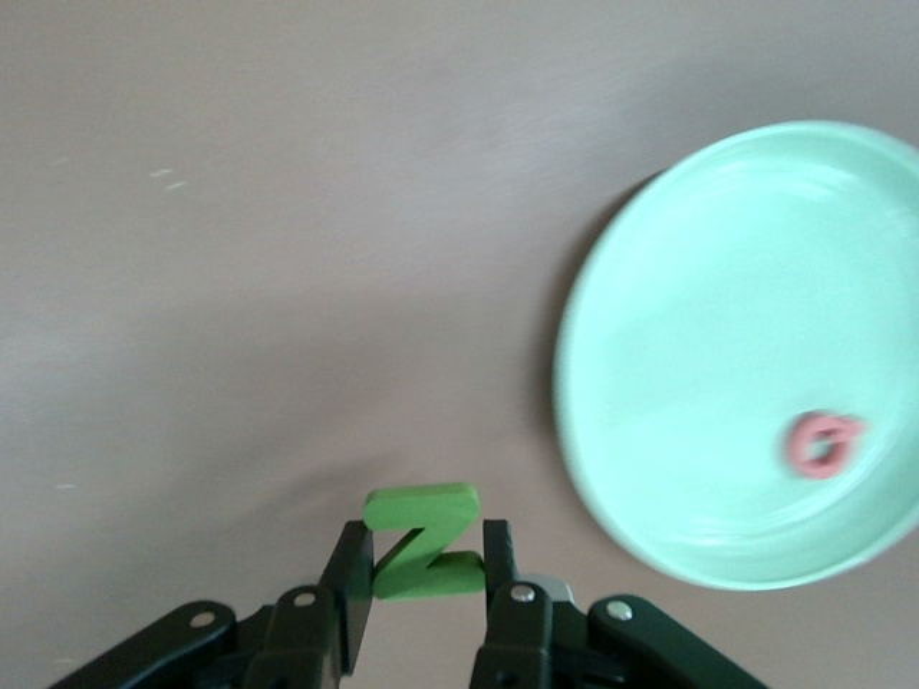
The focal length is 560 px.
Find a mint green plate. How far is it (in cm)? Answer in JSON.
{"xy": [744, 300], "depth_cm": 24.8}
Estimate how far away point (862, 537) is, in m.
0.254
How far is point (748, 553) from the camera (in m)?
0.256
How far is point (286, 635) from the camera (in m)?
0.102
